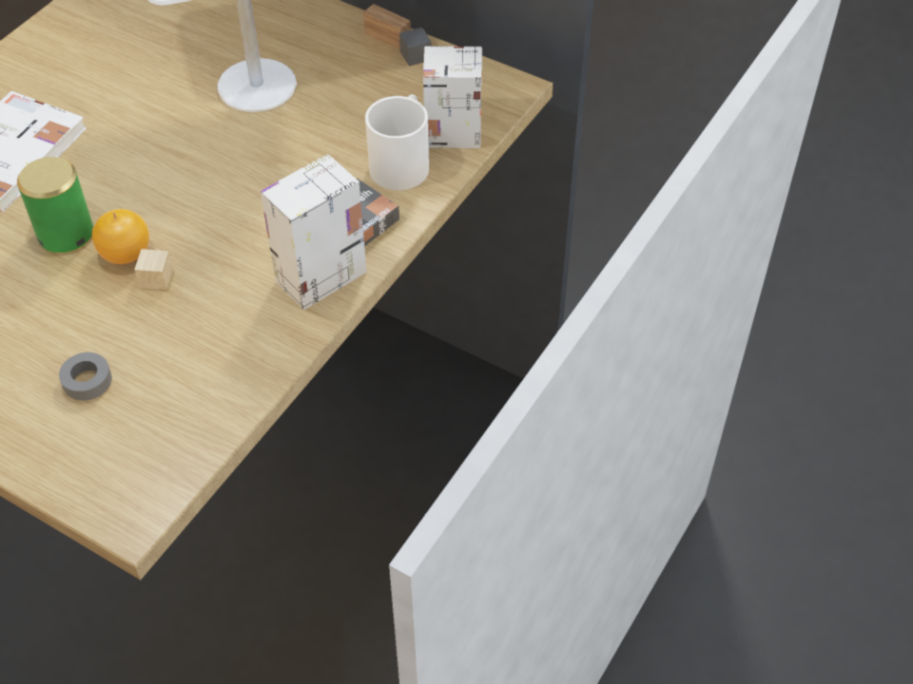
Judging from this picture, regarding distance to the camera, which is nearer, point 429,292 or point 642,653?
point 642,653

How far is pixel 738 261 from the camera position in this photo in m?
1.716

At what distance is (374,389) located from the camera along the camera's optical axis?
2.622m

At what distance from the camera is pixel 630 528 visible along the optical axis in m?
1.849

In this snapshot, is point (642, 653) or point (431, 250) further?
point (431, 250)

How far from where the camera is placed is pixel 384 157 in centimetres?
173.6

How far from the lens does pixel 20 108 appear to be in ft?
6.080

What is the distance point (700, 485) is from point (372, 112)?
0.986m

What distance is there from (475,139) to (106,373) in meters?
0.605

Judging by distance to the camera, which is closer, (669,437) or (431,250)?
(669,437)

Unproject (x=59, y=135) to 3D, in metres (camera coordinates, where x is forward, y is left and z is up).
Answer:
(1.818, 0.553, 0.288)

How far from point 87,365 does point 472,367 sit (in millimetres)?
1181

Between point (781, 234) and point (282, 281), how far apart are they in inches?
61.45

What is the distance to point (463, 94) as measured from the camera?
175.4 centimetres

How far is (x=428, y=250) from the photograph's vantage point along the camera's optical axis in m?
2.510

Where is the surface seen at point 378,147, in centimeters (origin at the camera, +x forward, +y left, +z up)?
(172.8, 10.3, 25.7)

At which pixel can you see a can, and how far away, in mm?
[55, 204], 1636 mm

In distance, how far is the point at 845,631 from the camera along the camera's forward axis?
2.289m
